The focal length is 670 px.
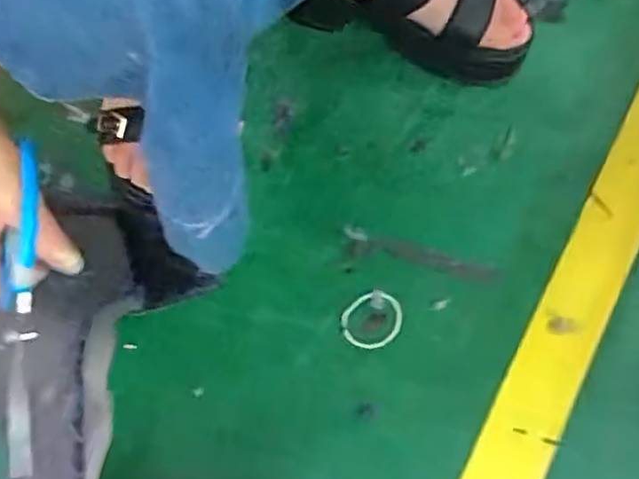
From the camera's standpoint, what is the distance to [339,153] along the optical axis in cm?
58.5

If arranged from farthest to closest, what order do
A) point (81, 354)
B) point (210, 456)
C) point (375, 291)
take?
1. point (375, 291)
2. point (210, 456)
3. point (81, 354)

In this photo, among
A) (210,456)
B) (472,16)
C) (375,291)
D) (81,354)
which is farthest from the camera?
(472,16)

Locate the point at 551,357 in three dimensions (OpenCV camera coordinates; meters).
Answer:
(0.168, 0.088, 0.518)

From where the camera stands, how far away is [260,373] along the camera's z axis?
508 millimetres

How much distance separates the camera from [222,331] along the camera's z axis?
51.7cm

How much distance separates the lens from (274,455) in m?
0.48

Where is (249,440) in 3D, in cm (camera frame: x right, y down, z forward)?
(-5.3, 14.9, 48.8)

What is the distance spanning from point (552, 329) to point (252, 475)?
0.25m

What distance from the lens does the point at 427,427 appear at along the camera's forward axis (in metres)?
0.49

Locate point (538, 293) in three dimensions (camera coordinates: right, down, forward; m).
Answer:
(0.165, 0.042, 0.540)

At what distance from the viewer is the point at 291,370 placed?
50.9 cm

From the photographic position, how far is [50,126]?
1.935 feet

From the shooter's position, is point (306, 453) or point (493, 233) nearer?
point (306, 453)

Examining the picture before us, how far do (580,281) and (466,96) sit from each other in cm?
19.2

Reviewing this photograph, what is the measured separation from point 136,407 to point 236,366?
82 millimetres

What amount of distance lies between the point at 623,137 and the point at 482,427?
0.28 meters

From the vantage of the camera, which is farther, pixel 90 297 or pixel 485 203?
pixel 485 203

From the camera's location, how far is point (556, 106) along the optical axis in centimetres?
62.6

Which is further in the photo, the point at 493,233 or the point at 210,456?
the point at 493,233

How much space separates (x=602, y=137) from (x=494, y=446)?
0.954 feet

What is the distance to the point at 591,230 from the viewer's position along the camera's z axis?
1.865 feet
